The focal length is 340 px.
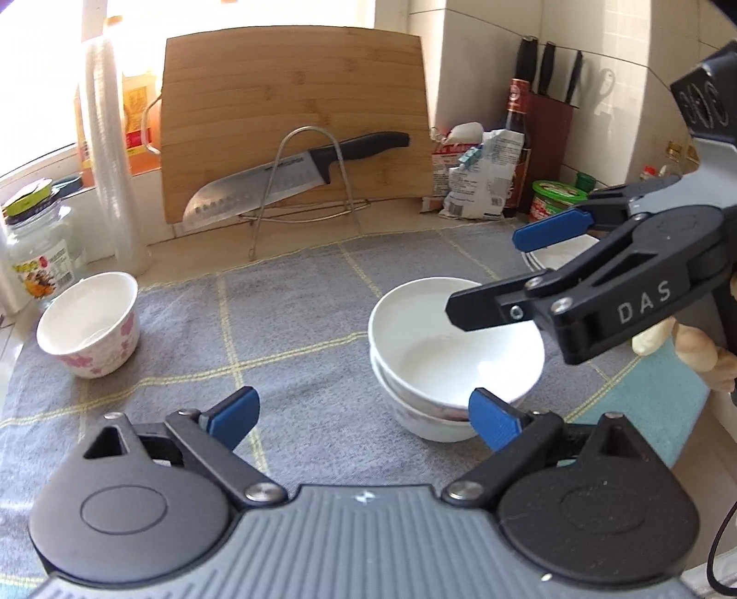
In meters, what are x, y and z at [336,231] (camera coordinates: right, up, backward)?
(-0.039, 0.104, -0.453)

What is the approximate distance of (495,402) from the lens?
120 millimetres

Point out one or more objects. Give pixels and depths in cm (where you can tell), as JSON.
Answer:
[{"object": "knife", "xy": [295, 177], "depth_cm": 37.7}, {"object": "flowered bowl", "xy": [90, 325], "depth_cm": 25.7}, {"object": "glass jar", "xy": [35, 244]}, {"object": "bamboo cutting board", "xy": [295, 124], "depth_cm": 36.3}, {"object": "grey checked cloth", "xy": [295, 322], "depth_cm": 30.7}]

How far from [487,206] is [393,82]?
236 mm

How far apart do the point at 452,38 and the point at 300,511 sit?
625 millimetres

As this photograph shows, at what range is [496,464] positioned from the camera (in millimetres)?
66

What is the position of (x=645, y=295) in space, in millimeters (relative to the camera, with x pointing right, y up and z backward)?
(80, 4, -74)

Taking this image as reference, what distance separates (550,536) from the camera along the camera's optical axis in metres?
0.04

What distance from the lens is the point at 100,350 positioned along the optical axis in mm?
206

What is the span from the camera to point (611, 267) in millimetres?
85

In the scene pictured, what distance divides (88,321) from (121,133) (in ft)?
0.67

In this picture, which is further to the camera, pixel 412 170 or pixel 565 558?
pixel 412 170

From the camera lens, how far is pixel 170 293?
1.064 feet

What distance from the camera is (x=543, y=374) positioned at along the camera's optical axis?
27.0 centimetres

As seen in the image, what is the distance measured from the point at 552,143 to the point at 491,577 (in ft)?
2.13

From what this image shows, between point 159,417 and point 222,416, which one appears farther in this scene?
point 159,417

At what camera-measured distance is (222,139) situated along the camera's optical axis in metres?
0.34

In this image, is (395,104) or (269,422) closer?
(269,422)
